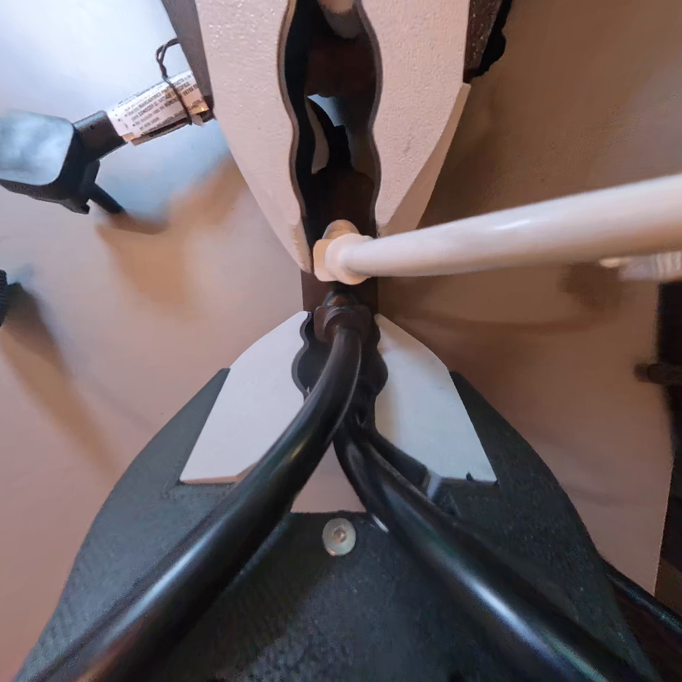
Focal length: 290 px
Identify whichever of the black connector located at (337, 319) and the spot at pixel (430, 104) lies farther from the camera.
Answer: That's the black connector located at (337, 319).
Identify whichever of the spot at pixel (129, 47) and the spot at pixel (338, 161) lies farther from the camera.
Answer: That's the spot at pixel (129, 47).
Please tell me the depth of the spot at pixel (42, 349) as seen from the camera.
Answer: About 169mm from the camera.
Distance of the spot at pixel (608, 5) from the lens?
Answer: Depth: 162mm.
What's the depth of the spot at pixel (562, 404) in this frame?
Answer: Roughly 185mm from the viewpoint.
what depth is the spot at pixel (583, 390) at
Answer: I'd estimate 184mm.
